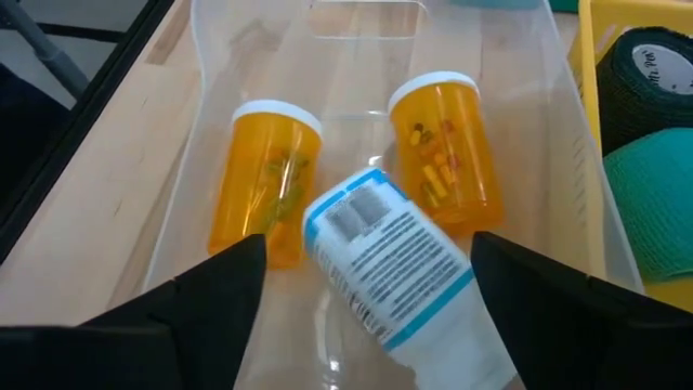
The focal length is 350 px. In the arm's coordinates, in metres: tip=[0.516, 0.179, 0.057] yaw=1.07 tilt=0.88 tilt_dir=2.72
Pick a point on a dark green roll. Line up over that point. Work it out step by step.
Dark green roll: at (645, 99)
Spot straight below the gripper: (378, 265)
Error right in the picture ≈ 0.114 m
Error up in the picture ≈ 0.068 m
Picture right, in the arm's axes = (cos(yaw), sin(yaw)) = (cos(1.07), sin(1.07)) = (0.480, 0.877)
Picture up, in the arm's axes = (-sin(yaw), cos(yaw)) = (-0.877, 0.480)
Move = error right × picture right + error up × picture up = 0.114 × (0.480, 0.877) + 0.068 × (-0.877, 0.480) = (-0.005, 0.133) m
Target = tip + move = (0.516, 0.179) + (-0.005, 0.133) = (0.511, 0.312) m
Distance to move = √((-0.005)² + 0.133²) = 0.133 m
Lined up already (within 0.02 m)? 0.133 ≥ 0.02, so no
